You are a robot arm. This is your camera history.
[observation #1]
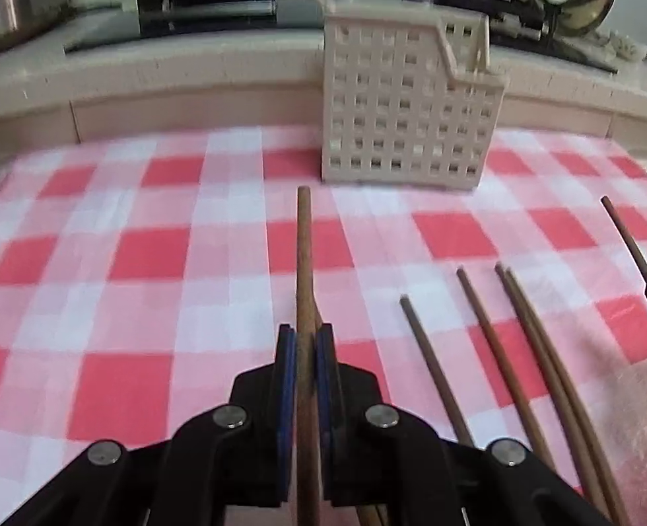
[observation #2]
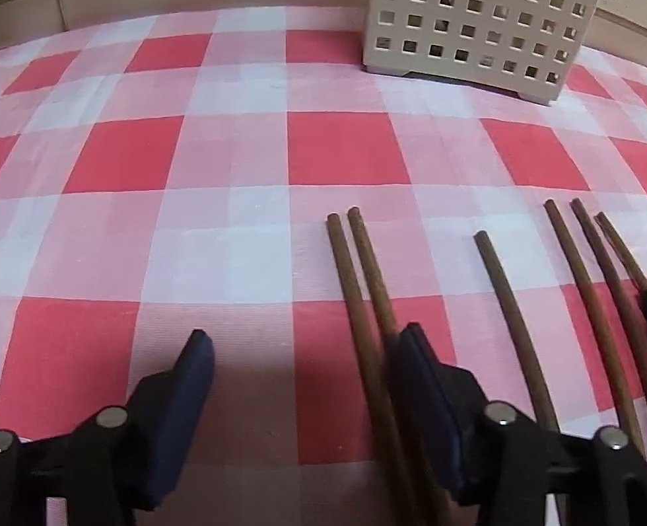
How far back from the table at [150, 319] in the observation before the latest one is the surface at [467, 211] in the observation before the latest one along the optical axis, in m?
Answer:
Depth difference is 0.097 meters.
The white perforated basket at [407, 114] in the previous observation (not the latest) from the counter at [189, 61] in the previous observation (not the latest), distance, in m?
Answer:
About 0.216 meters.
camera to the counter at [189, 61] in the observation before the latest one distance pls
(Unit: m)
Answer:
Somewhere near 0.345 meters.
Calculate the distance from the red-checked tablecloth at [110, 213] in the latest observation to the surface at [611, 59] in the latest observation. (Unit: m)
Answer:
That's roughly 0.487 meters.
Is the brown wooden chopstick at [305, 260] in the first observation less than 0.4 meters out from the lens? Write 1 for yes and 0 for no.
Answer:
1
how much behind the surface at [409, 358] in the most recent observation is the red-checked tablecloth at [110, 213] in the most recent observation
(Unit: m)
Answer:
The red-checked tablecloth at [110, 213] in the most recent observation is farther by 0.051 meters.
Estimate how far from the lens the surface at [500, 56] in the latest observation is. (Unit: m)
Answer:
I'd say 0.216 meters.
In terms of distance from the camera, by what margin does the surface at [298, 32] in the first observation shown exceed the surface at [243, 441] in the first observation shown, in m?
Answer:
Looks like 0.330 meters.
